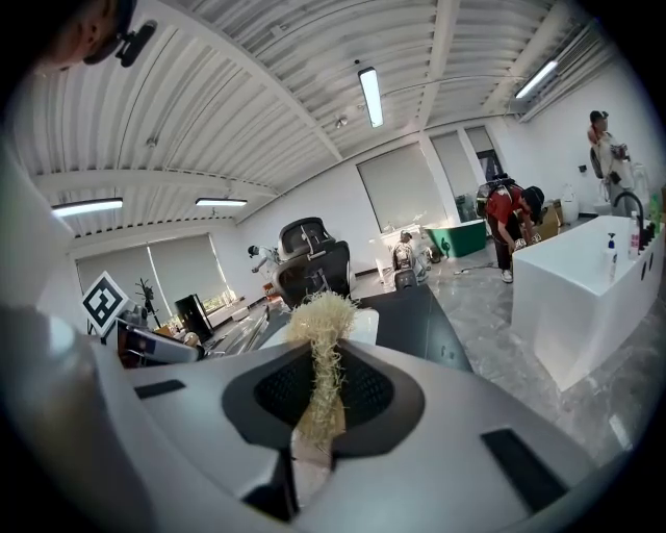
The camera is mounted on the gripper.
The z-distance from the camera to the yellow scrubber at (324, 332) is 0.09m.
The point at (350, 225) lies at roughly 3.51m from the camera.
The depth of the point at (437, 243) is 2.67m.
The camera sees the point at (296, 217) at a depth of 3.78m.
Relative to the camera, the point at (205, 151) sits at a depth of 1.54m.
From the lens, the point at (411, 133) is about 2.63m away.
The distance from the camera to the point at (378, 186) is 3.18m.
